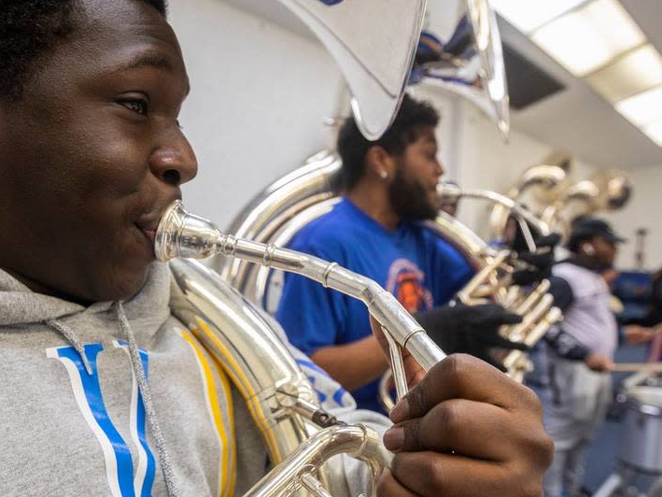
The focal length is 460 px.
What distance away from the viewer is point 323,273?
1.38ft

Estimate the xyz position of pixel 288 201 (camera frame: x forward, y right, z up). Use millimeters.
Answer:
(960, -95, 98)

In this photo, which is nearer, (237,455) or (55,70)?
(55,70)

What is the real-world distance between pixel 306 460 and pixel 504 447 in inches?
5.7

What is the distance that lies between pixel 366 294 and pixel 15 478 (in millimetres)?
319

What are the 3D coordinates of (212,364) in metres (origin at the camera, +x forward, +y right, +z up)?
(0.55, -0.15, -0.14)

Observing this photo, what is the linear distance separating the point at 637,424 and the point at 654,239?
6.22 meters

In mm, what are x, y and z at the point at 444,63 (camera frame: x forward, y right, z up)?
(1147, 262, 438)

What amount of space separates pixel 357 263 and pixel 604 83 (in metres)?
3.48

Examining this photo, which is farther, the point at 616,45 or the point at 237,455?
the point at 616,45

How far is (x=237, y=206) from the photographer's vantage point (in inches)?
37.7

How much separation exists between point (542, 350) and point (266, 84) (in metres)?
1.70

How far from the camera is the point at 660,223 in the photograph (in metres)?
6.72

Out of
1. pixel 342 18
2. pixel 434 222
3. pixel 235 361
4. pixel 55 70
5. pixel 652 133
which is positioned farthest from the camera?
pixel 652 133

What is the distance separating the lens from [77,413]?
39cm

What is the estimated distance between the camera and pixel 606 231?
265cm

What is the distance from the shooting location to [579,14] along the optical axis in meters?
2.54

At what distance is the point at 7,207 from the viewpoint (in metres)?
0.41

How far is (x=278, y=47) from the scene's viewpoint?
109 cm

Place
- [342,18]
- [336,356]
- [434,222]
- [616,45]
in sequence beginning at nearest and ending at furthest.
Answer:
[342,18] < [336,356] < [434,222] < [616,45]

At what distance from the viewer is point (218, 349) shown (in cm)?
54

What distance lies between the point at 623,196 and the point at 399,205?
3.90 meters

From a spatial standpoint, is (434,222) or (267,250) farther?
(434,222)
